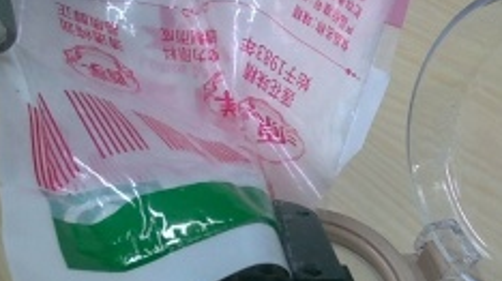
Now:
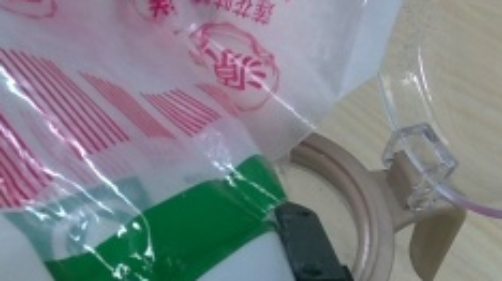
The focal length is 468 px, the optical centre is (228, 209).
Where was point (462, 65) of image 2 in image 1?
[478, 144]
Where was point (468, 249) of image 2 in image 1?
out of view
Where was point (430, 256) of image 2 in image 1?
out of view
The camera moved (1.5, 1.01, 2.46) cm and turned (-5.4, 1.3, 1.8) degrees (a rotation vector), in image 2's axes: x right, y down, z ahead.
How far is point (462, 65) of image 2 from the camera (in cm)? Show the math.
In image 1: (478, 144)
Lens distortion: small
Without the rotation = (478, 144) rotated by (5.4, -1.3, -1.8) degrees = (466, 92)
Parallax in y = 92 - 65 = 27 px
Pixels from centre = 92 - 209 = -117 px
Depth = (focal length * move down - pixels from centre * move ahead) / parallax = (468 * 1.01 - (-117) * 2.46) / 27 = (472.68 - (-287.82)) / 27 = 760.5 / 27 = 28.2 cm
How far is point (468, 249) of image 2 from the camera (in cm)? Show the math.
In image 1: out of view, so can't triangulate
Depth ≈ 22.1 cm
